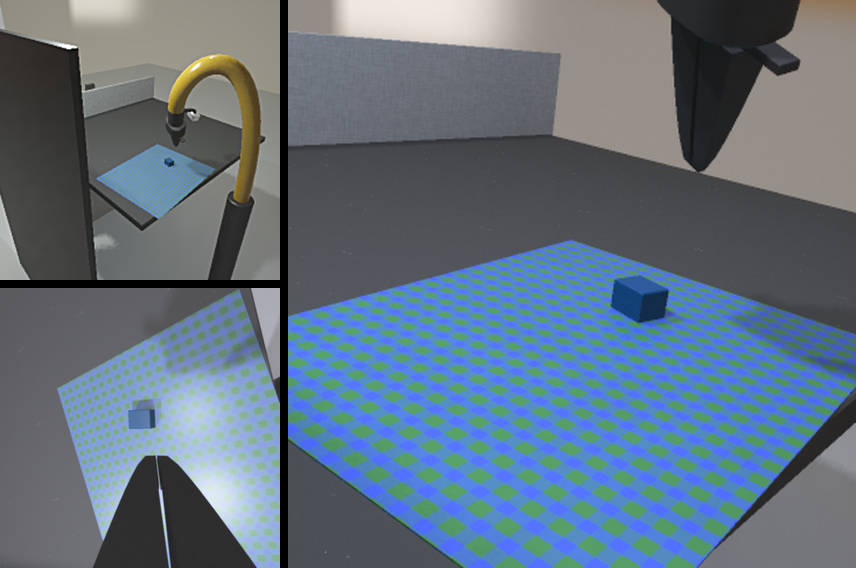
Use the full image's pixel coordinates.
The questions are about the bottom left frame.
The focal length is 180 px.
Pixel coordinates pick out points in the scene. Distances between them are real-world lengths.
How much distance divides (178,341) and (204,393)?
81mm

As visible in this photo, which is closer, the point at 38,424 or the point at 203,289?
the point at 203,289

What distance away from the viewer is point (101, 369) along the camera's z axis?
29.4 cm

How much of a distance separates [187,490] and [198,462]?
6.59 inches

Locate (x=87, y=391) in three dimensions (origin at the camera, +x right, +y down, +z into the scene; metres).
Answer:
(-0.092, -0.064, 0.309)

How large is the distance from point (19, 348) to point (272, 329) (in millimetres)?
1107

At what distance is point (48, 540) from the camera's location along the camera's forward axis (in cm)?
37.9

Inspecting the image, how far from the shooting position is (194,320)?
0.234 metres

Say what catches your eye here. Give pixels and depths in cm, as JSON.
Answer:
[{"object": "block", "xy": [141, 419], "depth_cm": 24.8}]

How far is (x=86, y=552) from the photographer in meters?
0.341

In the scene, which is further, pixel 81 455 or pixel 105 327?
pixel 81 455

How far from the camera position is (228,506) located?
0.237 metres

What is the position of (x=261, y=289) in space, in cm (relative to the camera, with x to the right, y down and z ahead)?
(61.7, -70.3, 89.2)

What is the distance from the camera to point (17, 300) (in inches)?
14.01

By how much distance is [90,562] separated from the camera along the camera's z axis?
340mm

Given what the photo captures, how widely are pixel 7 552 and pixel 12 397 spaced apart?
1.265ft

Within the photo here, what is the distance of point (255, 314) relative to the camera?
0.210m

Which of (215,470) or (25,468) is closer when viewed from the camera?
(215,470)
